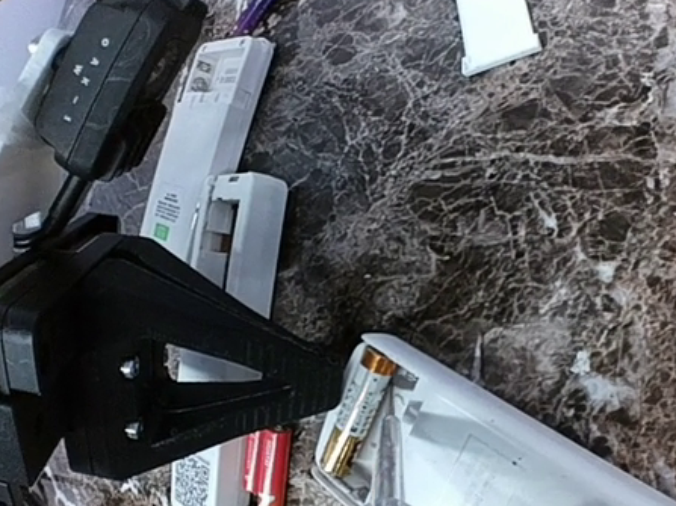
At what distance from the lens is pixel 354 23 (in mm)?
197

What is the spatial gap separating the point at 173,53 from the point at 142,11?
0.018 meters

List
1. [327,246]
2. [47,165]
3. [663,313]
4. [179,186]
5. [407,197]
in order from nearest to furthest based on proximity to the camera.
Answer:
[663,313]
[47,165]
[407,197]
[327,246]
[179,186]

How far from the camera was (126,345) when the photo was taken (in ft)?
0.420

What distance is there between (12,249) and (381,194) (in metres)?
0.118

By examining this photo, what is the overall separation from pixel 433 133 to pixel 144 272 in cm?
9.8

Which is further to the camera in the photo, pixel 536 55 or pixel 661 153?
pixel 536 55

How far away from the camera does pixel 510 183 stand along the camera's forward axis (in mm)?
142

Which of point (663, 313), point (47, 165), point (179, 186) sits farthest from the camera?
point (179, 186)

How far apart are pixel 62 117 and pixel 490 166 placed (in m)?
0.118

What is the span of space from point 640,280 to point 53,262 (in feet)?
0.510

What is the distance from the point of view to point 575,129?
0.427 feet

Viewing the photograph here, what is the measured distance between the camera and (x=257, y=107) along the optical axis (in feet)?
0.761

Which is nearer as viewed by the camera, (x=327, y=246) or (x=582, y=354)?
(x=582, y=354)

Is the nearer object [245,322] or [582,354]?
[582,354]

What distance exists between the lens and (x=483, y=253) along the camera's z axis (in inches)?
5.71

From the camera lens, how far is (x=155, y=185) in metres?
0.253

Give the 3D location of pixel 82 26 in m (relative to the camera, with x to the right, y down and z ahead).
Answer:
(-0.063, -0.056, 0.108)

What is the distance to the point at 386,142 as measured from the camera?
0.578 ft

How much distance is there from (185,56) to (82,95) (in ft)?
0.110

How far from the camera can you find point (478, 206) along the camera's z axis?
148 mm

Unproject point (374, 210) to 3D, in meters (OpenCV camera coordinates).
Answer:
(0.012, -0.014, 0.175)

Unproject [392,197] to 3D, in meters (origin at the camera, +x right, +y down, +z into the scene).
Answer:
(0.018, -0.019, 0.171)
